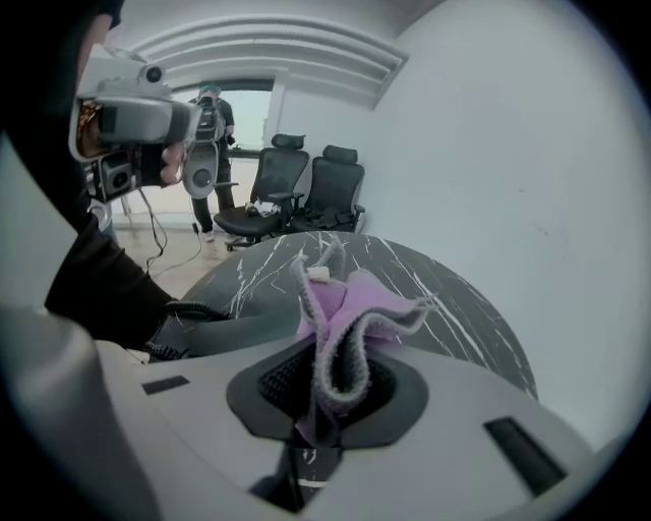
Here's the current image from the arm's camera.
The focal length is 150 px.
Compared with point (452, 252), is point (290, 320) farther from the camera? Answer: No.
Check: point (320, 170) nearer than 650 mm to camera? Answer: No.
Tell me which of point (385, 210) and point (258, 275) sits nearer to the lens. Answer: Point (258, 275).
